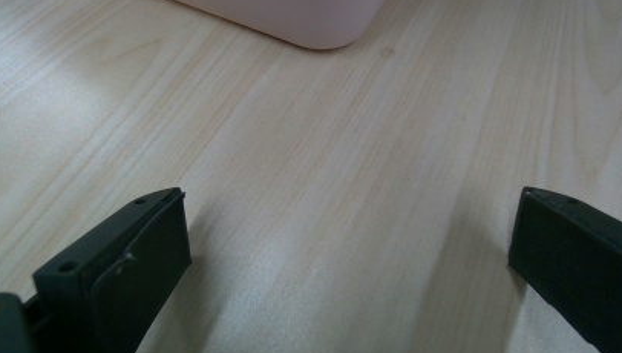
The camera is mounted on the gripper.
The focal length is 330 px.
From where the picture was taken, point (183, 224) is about 8.1 centimetres away.
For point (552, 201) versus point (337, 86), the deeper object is point (337, 86).
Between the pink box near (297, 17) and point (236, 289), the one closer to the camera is point (236, 289).
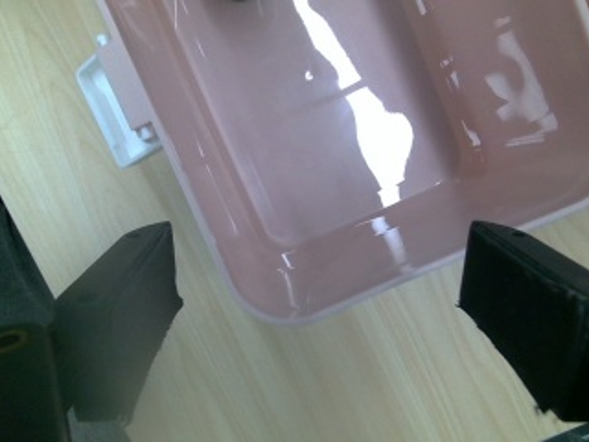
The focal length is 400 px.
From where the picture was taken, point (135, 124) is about 14.5 centimetres away.
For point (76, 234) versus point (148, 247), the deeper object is point (76, 234).
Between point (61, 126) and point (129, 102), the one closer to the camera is point (129, 102).
